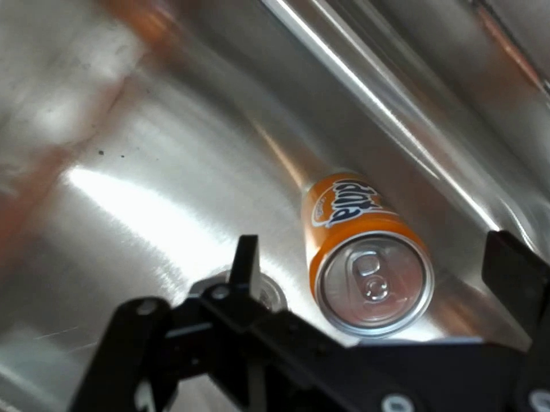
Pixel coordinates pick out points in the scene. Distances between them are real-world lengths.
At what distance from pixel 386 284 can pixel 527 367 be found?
0.102 m

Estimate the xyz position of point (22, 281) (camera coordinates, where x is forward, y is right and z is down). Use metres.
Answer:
(0.285, -0.166, 0.050)

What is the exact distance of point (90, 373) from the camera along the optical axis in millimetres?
89

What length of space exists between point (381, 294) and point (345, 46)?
0.142 metres

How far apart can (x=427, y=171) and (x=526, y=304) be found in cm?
14.5

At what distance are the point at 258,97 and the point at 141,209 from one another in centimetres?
10.3

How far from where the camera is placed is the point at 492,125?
0.246 meters

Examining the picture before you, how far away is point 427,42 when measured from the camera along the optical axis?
22.7cm

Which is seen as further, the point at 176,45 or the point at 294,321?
the point at 176,45

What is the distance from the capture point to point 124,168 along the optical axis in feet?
0.868

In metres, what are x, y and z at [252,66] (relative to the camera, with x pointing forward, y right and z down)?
(0.246, -0.013, -0.082)

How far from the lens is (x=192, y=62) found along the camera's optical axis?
9.62 inches

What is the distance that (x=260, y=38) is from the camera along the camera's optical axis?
0.240 meters

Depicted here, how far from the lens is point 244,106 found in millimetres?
254

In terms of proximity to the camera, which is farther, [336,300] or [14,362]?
[14,362]

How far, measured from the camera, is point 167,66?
24.5 cm
